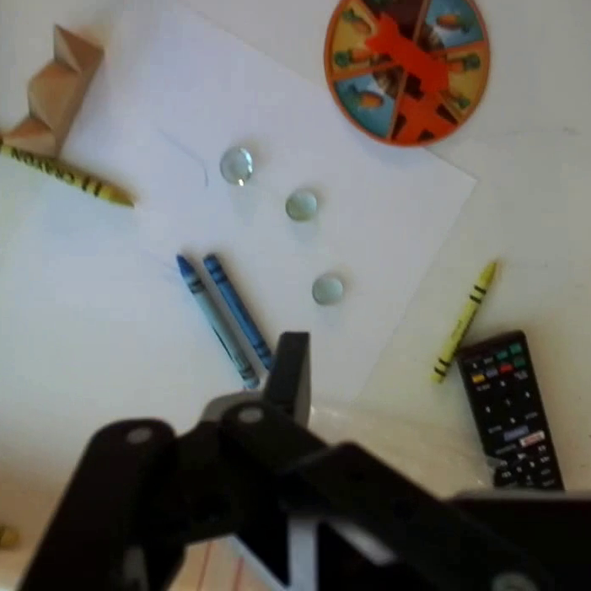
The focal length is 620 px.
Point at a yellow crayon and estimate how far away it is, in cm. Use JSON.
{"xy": [467, 321], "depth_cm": 39.3}
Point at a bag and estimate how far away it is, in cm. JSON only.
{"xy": [402, 448], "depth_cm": 41.2}
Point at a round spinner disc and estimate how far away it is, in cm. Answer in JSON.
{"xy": [408, 63], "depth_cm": 35.0}
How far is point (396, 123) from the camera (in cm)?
35.8
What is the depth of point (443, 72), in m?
0.355
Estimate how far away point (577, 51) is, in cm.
36.7
